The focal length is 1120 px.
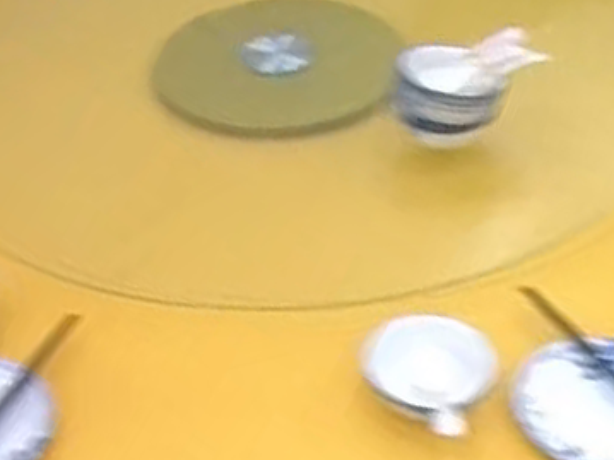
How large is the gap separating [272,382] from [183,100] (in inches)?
20.52

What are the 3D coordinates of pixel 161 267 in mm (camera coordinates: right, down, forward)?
(-198, 51, 1522)

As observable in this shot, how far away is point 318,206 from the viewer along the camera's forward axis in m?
1.538

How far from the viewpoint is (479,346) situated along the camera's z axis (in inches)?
41.02

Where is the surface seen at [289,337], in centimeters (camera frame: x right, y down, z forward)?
(-1.7, 9.9, 106.1)

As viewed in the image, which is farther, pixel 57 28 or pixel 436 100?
pixel 57 28

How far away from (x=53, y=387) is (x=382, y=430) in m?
0.302

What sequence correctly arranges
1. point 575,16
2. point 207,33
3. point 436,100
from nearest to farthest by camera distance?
point 436,100 < point 207,33 < point 575,16

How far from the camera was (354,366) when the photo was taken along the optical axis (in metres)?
1.044

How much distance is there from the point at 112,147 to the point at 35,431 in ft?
1.788

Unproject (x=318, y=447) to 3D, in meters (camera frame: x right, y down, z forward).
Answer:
(0.008, 0.189, 1.014)

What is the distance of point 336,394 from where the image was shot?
103.4 cm

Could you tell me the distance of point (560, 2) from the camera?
5.753ft

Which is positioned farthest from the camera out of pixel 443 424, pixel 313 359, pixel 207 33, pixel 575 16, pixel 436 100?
pixel 575 16

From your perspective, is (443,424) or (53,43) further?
(53,43)

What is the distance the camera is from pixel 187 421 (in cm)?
101.8

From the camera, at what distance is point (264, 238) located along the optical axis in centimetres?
153.7

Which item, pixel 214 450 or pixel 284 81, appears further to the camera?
pixel 284 81

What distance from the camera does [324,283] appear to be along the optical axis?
1557mm

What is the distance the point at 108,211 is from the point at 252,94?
245 millimetres

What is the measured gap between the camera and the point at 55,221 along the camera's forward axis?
4.810 feet

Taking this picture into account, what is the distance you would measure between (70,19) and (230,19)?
252 mm

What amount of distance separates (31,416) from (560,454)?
456mm
